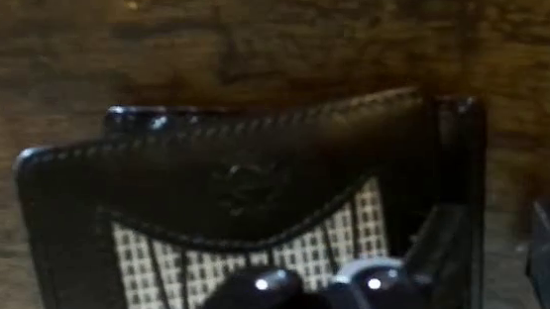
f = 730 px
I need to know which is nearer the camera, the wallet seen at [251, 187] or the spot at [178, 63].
the wallet seen at [251, 187]
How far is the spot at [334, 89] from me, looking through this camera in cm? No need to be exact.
approximately 17 cm
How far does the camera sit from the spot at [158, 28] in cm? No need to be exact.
approximately 18 cm
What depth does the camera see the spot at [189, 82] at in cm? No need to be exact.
approximately 18 cm
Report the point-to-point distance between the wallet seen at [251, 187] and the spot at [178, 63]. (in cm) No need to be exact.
approximately 4 cm
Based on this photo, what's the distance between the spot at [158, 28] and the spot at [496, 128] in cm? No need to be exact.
approximately 8 cm
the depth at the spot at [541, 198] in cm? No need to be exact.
approximately 16 cm
